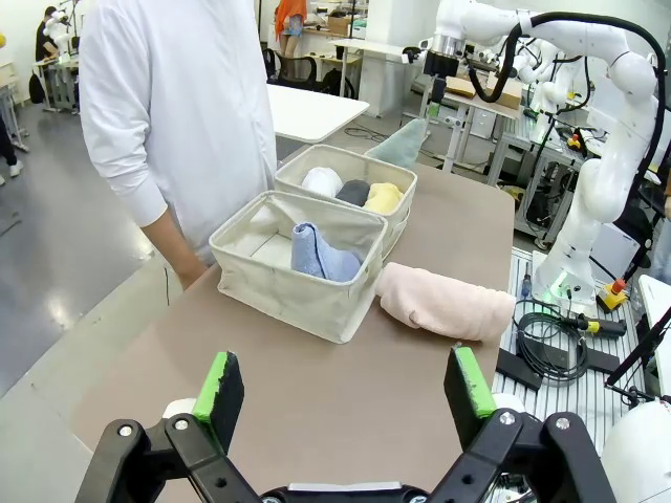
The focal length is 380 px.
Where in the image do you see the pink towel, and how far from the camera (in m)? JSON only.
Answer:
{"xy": [446, 302], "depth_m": 0.639}

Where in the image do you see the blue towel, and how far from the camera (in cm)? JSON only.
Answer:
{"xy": [325, 253], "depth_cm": 62.8}

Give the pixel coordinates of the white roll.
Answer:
[321,181]

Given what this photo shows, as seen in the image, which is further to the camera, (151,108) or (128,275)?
(128,275)

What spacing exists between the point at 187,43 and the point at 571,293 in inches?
44.68

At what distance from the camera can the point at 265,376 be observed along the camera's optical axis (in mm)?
588

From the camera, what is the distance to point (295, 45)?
3.734 m

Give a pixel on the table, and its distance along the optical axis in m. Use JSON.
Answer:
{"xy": [263, 398], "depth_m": 0.557}

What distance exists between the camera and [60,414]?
122.0 cm

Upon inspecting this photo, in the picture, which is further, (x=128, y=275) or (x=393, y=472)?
(x=128, y=275)

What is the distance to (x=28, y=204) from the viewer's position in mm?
2344

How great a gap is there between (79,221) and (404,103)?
3.945m

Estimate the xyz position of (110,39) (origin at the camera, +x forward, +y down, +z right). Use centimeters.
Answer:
(47.7, -35.8, -36.9)

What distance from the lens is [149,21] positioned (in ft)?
1.662

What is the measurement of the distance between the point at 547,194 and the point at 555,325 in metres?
2.034

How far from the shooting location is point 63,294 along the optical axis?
173.8 centimetres

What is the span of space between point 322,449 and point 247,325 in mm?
262

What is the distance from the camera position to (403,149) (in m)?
1.041

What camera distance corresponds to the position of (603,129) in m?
2.009

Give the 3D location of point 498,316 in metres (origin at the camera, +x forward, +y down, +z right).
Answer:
(0.616, 0.106, 0.286)
